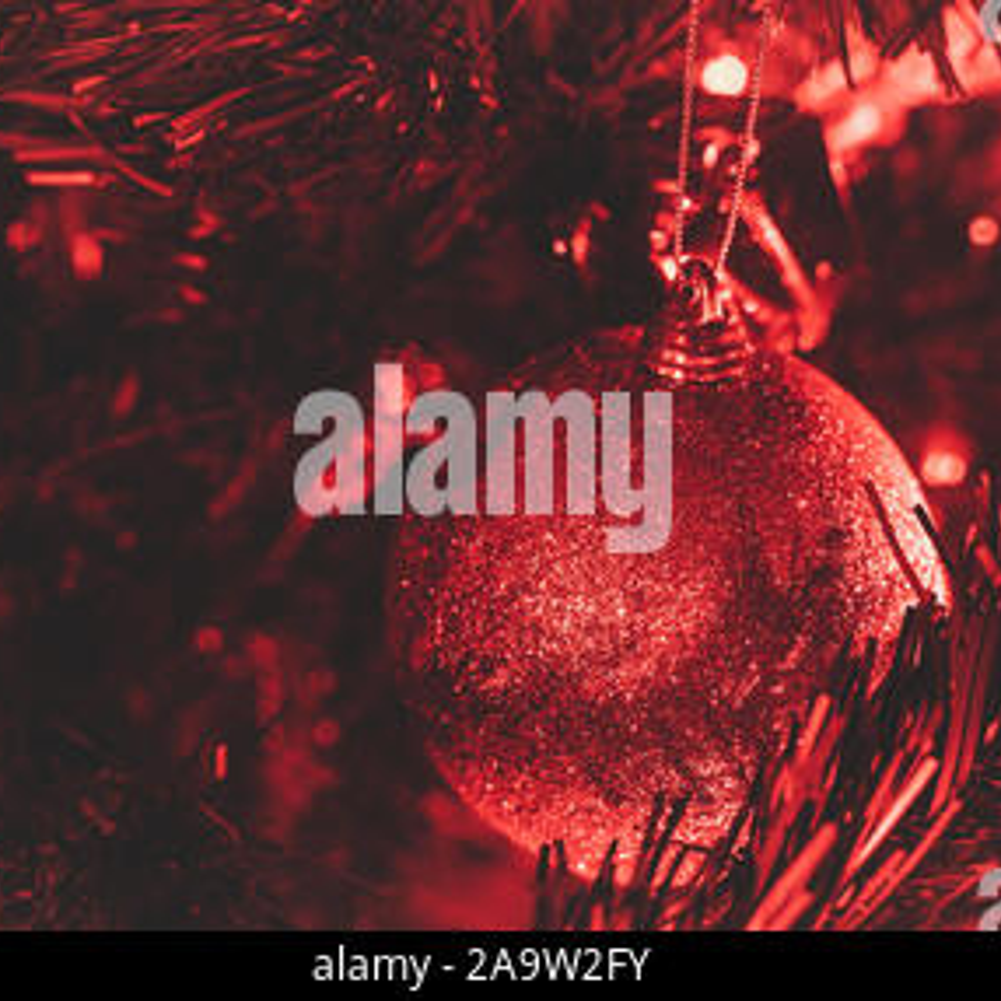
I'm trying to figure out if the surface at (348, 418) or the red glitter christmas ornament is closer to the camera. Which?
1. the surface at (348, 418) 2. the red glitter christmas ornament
2

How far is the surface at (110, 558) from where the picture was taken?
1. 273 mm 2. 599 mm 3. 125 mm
1

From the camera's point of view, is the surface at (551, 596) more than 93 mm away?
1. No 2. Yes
2

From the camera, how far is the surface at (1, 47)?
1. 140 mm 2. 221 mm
2

